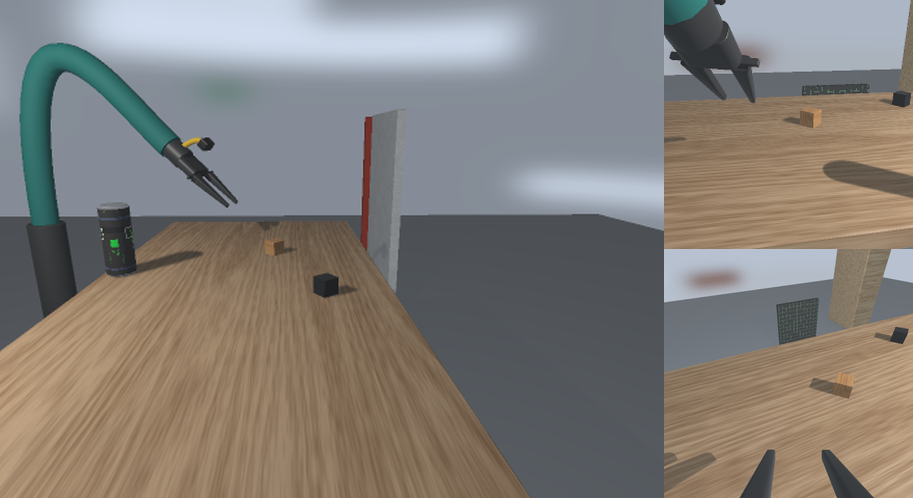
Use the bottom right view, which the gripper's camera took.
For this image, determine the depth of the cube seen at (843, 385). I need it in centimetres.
27.8 cm.
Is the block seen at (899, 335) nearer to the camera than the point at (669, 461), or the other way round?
The point at (669, 461).
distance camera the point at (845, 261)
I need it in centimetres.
192.5 cm.
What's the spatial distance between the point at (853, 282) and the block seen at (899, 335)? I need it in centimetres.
184.5 cm.
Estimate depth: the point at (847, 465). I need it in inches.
8.2 in.
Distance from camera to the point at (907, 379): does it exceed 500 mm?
No.
